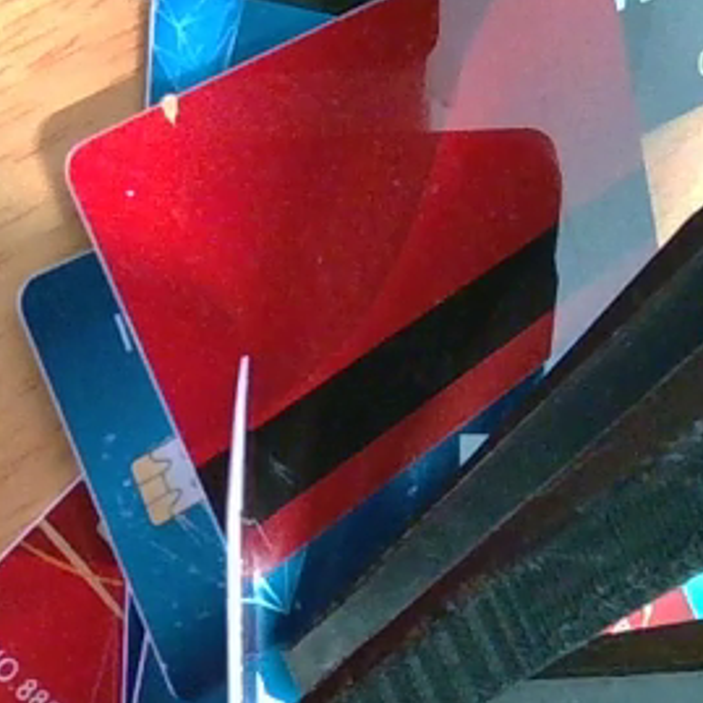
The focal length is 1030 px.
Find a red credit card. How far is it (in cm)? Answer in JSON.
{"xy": [361, 212], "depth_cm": 12.1}
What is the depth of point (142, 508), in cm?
11.4
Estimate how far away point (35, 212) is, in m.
0.103
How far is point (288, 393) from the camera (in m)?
0.120
